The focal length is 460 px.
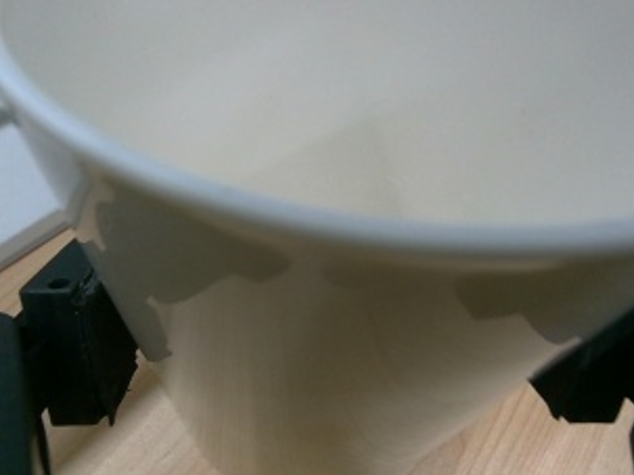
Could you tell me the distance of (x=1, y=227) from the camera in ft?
0.613

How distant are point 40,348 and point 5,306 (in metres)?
0.139

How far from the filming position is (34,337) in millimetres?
71

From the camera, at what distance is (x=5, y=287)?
0.605 feet

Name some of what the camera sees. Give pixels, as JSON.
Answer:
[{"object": "cup", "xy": [383, 252]}]

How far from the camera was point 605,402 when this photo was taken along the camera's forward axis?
81 millimetres

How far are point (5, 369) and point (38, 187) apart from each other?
17.4 centimetres

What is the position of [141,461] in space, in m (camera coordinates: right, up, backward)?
(-0.060, -0.076, -0.149)

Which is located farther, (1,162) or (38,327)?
(1,162)

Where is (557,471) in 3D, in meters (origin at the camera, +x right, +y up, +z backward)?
(0.084, -0.083, -0.164)

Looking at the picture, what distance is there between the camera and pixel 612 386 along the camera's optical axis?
0.261ft

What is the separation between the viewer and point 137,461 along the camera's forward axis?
14.9cm

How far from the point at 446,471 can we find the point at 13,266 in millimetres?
195

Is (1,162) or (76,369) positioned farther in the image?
(1,162)

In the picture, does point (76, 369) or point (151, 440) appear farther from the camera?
point (151, 440)

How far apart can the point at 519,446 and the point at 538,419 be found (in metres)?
0.014

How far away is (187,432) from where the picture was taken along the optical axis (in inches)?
6.18

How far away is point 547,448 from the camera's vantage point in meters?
0.168
